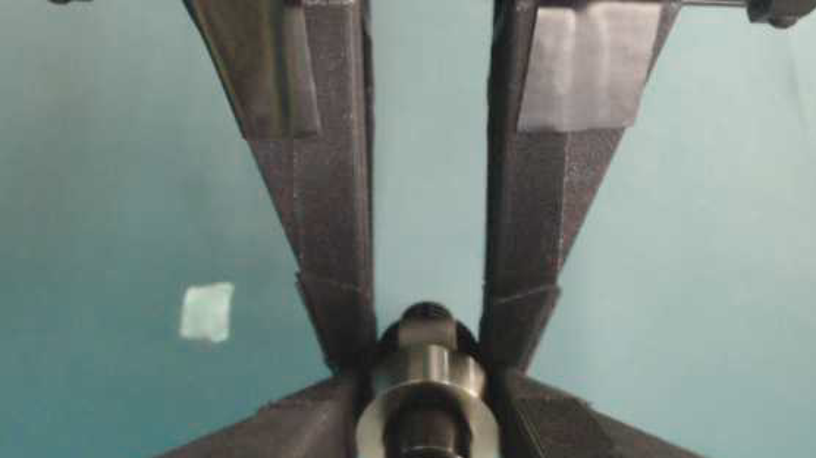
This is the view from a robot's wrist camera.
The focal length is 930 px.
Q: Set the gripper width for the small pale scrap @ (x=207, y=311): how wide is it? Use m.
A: The small pale scrap @ (x=207, y=311): about 0.013 m.
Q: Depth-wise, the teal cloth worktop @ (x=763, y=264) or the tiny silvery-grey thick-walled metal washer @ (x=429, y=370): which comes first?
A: The closer one is the tiny silvery-grey thick-walled metal washer.
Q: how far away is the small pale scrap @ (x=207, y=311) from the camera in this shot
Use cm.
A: I'd say 24.4 cm.
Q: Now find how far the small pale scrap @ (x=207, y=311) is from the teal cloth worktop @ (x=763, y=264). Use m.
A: About 0.164 m, straight-line.
